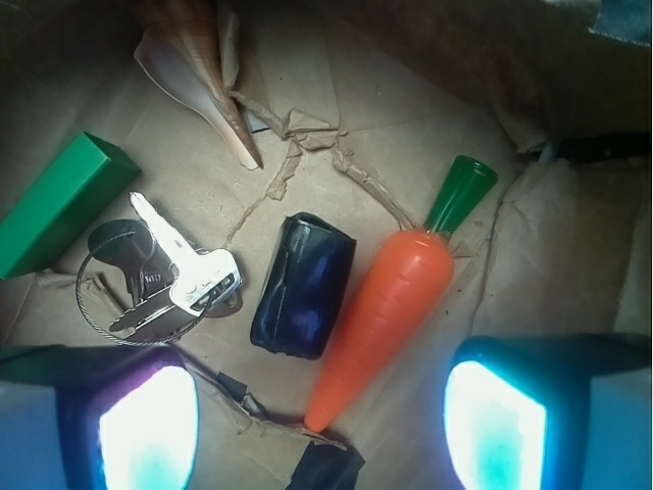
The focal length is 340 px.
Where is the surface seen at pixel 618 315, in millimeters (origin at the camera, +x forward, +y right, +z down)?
(89, 89, 19)

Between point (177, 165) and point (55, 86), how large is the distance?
0.06 meters

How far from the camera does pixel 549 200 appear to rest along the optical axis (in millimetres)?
118

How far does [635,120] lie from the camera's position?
0.273ft

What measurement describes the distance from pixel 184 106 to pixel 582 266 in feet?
0.53

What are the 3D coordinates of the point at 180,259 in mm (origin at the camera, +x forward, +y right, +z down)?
(133, -52, 4)

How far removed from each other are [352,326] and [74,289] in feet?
0.38

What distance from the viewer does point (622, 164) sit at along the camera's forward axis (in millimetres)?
91

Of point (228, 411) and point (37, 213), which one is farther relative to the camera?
point (228, 411)

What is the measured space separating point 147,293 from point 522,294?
14.9cm

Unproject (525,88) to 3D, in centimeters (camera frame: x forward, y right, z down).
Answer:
(11.5, 7.8, -5.9)

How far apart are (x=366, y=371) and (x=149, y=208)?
106mm

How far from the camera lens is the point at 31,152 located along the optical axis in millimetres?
128

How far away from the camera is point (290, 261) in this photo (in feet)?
0.32

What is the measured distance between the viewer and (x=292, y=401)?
5.51 inches

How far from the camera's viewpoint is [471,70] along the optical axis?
5.00 inches

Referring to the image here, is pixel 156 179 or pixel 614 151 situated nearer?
pixel 614 151

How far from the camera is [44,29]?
104 millimetres

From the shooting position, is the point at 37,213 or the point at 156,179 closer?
the point at 37,213

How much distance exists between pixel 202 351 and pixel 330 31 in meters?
0.14

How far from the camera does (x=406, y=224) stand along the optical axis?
0.14m
